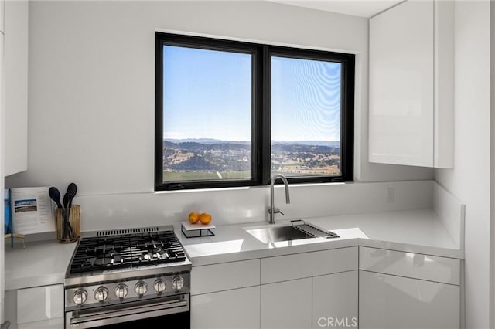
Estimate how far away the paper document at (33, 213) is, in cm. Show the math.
Edge pixels: (33, 187), (33, 233)
Physical size ≈ 25.2 cm
Size in the image = 233 - 187 = 46 px
Focal length ≈ 360 px
Distance = focal length * physical size / size in the image = 360 * 25.2 / 46 = 197.2 cm
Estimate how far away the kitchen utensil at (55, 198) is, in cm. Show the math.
Edge pixels: (54, 186), (58, 207)
Physical size ≈ 11.6 cm
Size in the image = sqrt((58 - 54)^2 + (207 - 186)^2) = 21 px
Distance = focal length * physical size / size in the image = 360 * 11.6 / 21 = 198.9 cm
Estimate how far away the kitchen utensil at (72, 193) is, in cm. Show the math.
Edge pixels: (73, 182), (69, 207)
Physical size ≈ 14.3 cm
Size in the image = sqrt((73 - 69)^2 + (207 - 182)^2) = 25 px
Distance = focal length * physical size / size in the image = 360 * 14.3 / 25 = 205.9 cm
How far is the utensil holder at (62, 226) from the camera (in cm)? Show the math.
Edge pixels: (72, 205), (72, 242)
Physical size ≈ 20.7 cm
Size in the image = 242 - 205 = 37 px
Distance = focal length * physical size / size in the image = 360 * 20.7 / 37 = 201.4 cm
